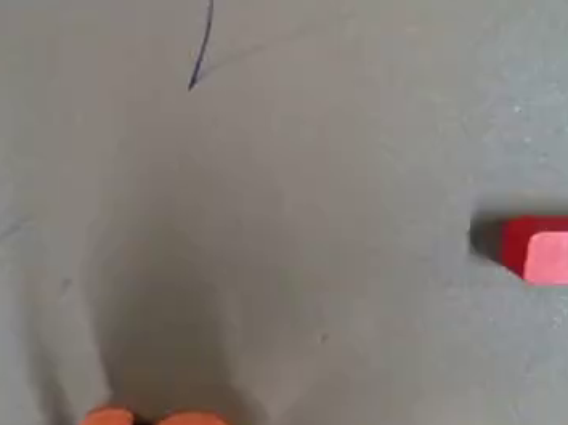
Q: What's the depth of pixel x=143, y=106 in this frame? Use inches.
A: 5.2in, roughly.
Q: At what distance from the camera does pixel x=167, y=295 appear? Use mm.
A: It's 142mm away.
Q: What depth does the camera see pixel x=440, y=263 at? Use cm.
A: Its depth is about 14.6cm.
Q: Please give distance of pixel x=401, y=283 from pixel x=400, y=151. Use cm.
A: I get 3.0cm.
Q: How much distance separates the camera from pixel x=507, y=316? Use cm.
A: 15.0cm or so.
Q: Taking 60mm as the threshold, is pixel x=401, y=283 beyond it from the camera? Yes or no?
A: Yes.
